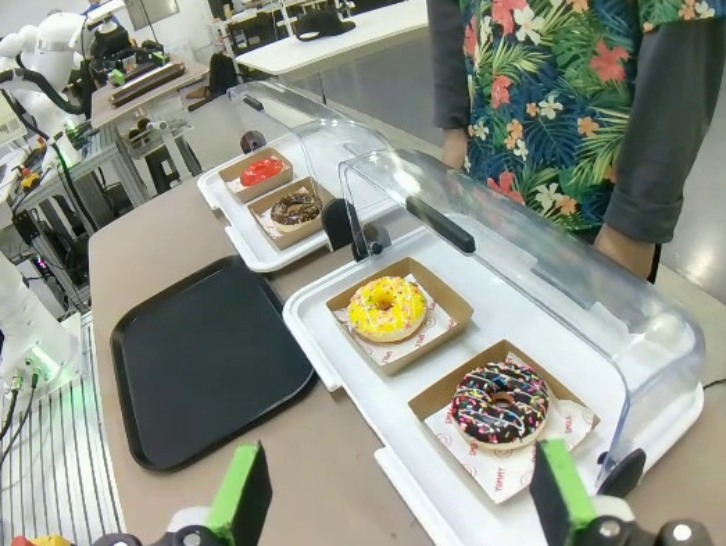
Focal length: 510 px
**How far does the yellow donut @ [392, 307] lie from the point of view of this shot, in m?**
0.568

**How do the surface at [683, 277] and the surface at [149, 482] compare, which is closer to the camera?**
surface at [149, 482]

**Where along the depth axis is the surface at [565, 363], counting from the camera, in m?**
0.472

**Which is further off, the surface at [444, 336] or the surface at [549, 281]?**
surface at [444, 336]

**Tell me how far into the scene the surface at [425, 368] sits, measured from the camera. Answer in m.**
0.526

